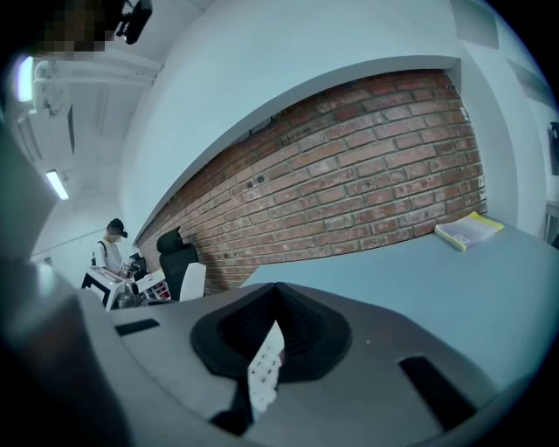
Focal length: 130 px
the spot at pixel column 226, row 201 camera range - 734 millimetres
farther item, the spot at pixel column 202, row 226 vs the spot at pixel column 349, row 237 - the spot at pixel column 202, row 226
3D distance between the spot at pixel column 226, row 201 and the spot at pixel column 349, row 237 - 667 millimetres
the spot at pixel column 374, row 223 vs the spot at pixel column 215, row 246 nearer camera - the spot at pixel column 374, row 223
lens-to-spot at pixel column 204, row 240 distance - 921 millimetres
sensor-to-spot at pixel column 162, row 273 distance - 1232 millimetres
